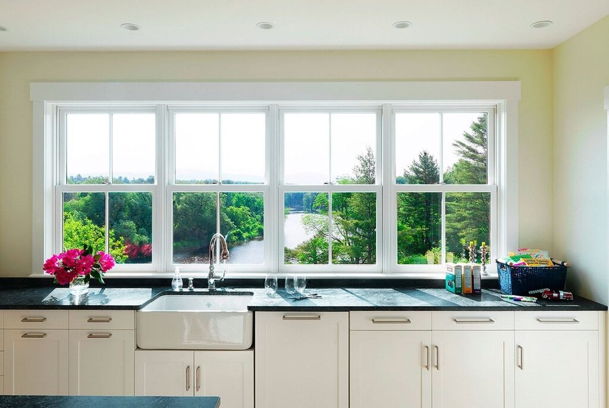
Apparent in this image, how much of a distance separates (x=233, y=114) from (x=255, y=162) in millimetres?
382

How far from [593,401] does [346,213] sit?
1.82 metres

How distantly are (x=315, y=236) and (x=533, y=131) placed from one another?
1.69m

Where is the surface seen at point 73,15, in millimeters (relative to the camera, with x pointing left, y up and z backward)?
(1315, 1070, -2367)

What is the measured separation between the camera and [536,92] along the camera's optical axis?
9.45ft

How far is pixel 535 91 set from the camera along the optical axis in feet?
9.45

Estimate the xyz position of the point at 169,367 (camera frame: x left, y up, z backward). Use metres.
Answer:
(0.77, -0.92, -2.35)

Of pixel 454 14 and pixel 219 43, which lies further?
pixel 219 43

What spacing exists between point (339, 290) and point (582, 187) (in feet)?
5.40

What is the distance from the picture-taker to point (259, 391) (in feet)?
7.68

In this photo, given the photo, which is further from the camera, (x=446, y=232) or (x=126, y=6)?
(x=446, y=232)

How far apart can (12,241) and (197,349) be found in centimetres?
166

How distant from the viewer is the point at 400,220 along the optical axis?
301 centimetres

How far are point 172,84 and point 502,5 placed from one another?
2102 mm

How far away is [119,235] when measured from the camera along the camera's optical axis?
3.04m

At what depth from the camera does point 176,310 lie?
2.54 meters

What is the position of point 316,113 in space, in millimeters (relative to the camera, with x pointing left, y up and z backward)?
(-84, 654, -3008)

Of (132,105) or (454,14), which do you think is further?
(132,105)

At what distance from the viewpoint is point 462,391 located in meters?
2.36

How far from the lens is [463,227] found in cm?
301

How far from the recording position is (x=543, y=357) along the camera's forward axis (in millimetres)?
2352
